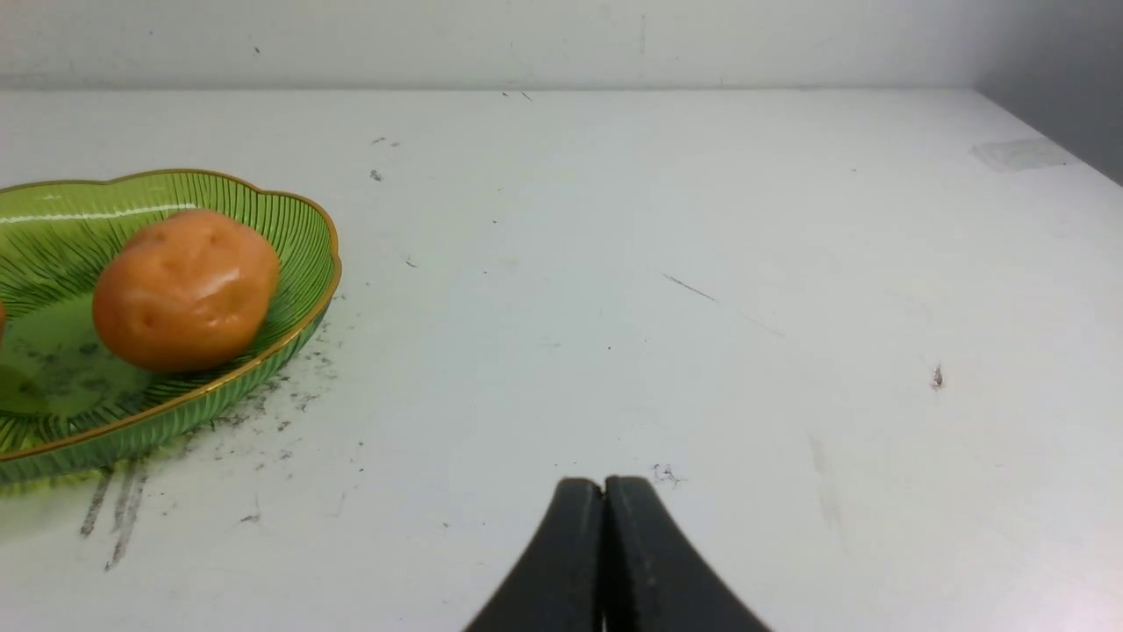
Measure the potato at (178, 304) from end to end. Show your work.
True span ≈ 7.9 cm
Endpoints: (148, 369), (221, 214)
Span in the image = √((221 - 148)² + (369 - 214)²) = 171 px
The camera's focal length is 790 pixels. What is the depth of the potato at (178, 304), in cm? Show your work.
Depth = focal length × true span / span in the image = 790 × 7.9 / 171 = 36.5 cm
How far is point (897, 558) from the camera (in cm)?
29.7
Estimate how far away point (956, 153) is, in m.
0.65
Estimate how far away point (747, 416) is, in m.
0.36
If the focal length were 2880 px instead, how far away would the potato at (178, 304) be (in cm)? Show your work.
Depth = focal length × true span / span in the image = 2880 × 7.9 / 171 = 133.1 cm
